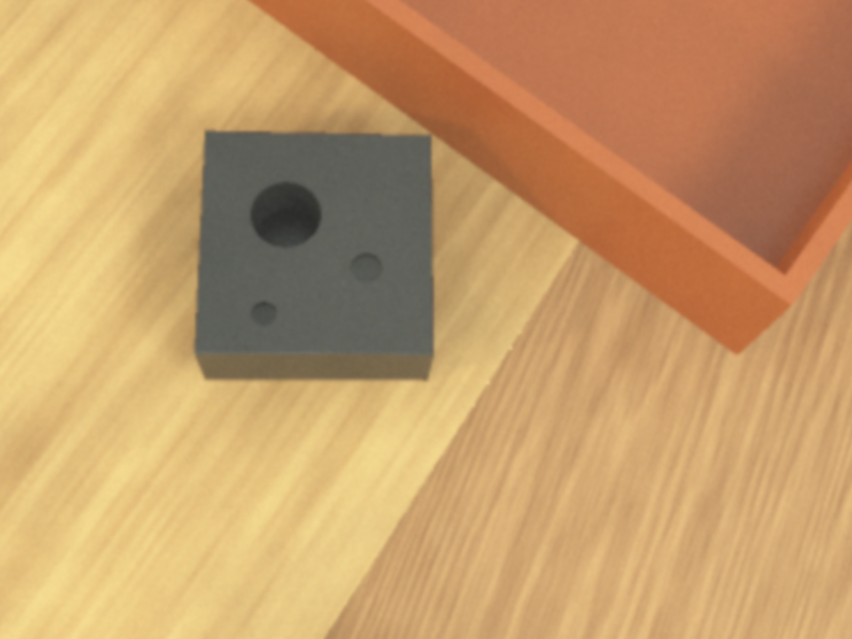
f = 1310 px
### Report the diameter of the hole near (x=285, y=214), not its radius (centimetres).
2 cm

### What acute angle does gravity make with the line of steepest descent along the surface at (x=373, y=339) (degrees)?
90 deg

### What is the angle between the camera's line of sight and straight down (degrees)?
17 deg

